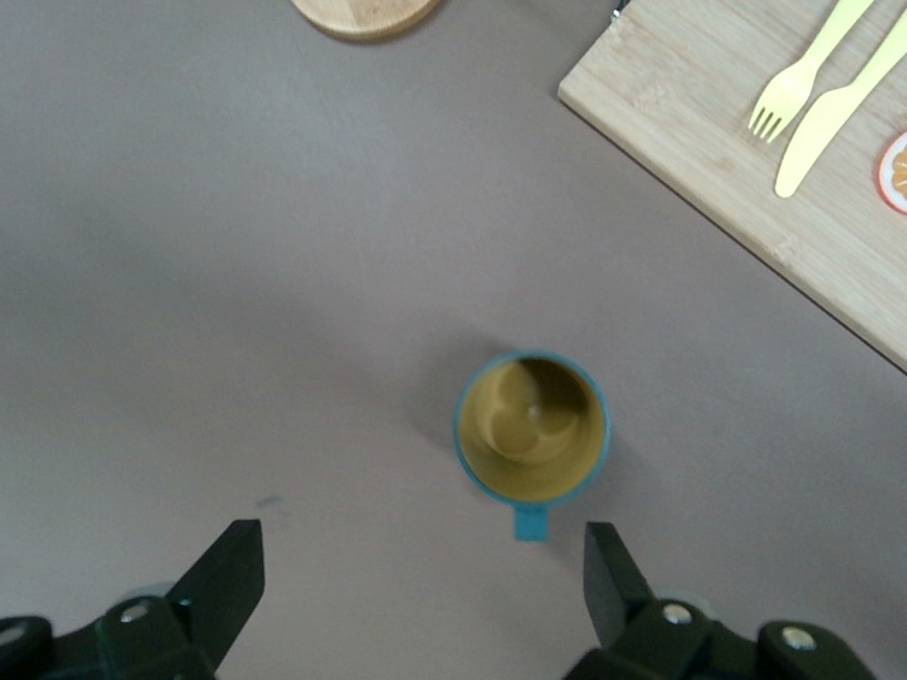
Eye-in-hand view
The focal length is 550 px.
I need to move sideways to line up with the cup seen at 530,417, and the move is 6.1 cm right.
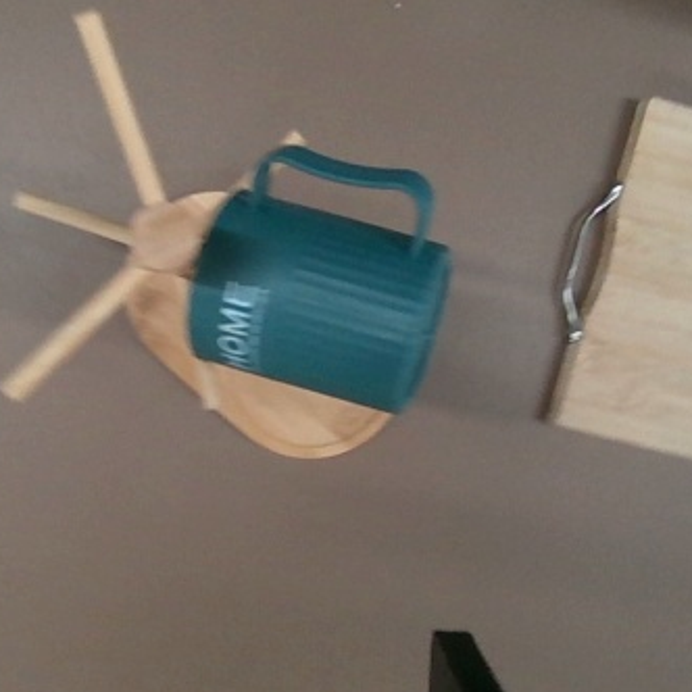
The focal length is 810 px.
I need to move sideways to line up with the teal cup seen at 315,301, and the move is 4.0 cm right.
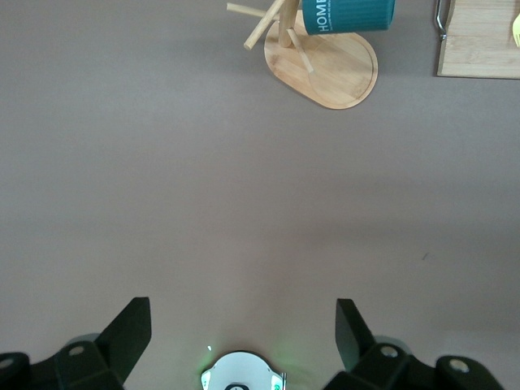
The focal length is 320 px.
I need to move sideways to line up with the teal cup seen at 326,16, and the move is 8.2 cm right.
